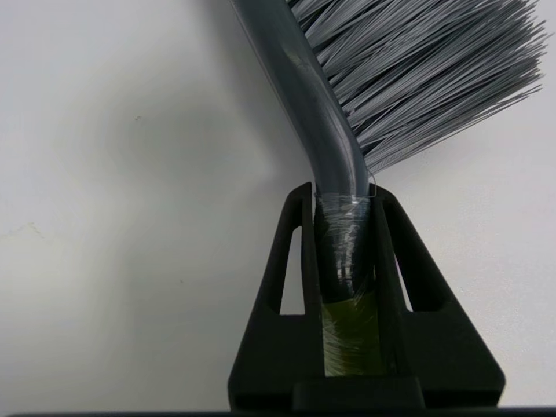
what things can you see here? a grey brush, a black gripper, a pale surface
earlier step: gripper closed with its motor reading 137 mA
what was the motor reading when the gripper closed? the motor reading was 137 mA.
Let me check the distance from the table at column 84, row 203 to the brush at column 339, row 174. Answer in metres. 0.111
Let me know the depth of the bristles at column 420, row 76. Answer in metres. 0.115
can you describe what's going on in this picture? a black gripper is at the bottom of the view, with a dark grey brush running up from between its fingers. the brush has stiff grey bristles fanning out to the upper right. behind it is a plain, pale surface with a few faint marks and soft shadows.
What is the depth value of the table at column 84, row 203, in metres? 0.162
